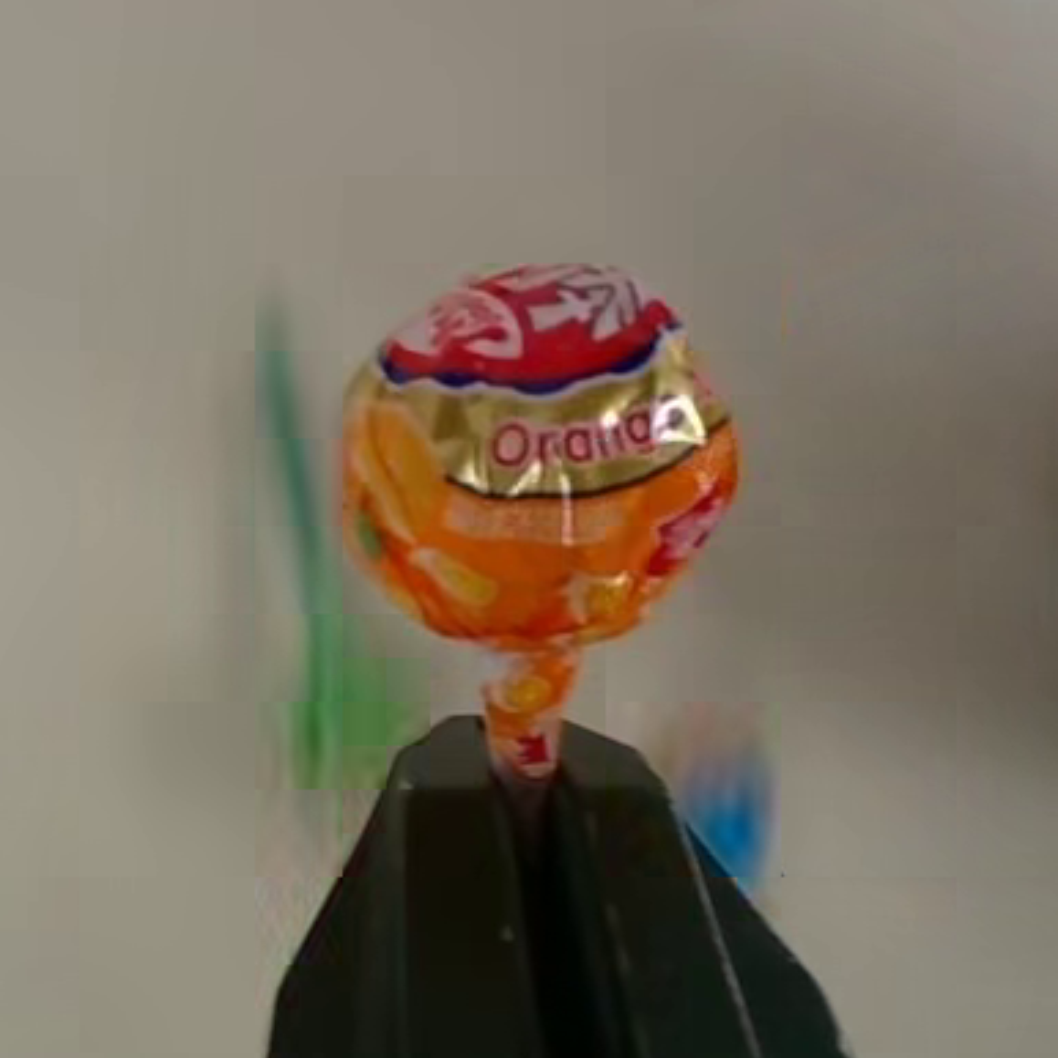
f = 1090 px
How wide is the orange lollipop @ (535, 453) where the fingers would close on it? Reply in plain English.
That'd be about 2.9 centimetres.
